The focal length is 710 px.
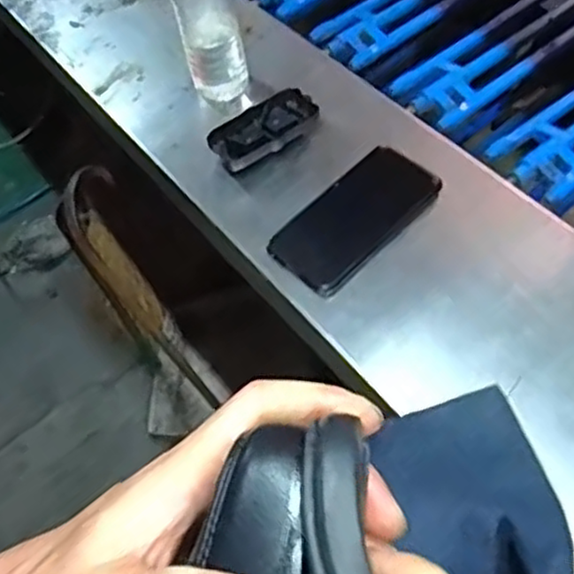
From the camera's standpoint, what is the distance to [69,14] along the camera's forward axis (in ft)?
2.875

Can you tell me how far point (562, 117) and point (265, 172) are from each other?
1.084ft

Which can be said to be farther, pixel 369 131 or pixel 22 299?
pixel 22 299

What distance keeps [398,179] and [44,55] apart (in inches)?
18.75

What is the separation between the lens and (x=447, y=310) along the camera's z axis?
1.955 feet

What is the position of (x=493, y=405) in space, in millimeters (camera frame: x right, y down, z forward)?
(155, 87, 544)

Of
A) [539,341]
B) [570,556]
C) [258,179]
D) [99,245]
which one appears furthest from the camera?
[99,245]

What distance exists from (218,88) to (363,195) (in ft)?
0.676

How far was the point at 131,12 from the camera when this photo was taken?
862 mm

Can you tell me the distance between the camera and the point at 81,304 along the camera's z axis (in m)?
1.625

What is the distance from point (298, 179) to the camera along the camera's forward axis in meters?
0.687

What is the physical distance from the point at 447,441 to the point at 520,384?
8.3 centimetres

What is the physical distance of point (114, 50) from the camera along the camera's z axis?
0.831m

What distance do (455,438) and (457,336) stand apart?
3.69 inches

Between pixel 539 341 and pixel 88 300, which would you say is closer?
pixel 539 341

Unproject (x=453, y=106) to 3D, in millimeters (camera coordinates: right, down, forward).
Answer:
(186, -201, 772)

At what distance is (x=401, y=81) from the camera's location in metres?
0.802

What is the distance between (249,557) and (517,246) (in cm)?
47.2

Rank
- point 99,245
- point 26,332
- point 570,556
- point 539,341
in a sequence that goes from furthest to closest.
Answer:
point 26,332 > point 99,245 > point 539,341 > point 570,556

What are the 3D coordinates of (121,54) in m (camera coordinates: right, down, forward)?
(-0.196, -0.276, 0.820)

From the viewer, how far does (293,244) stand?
627mm

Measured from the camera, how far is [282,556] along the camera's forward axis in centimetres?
21.3

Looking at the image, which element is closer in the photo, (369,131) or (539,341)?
(539,341)
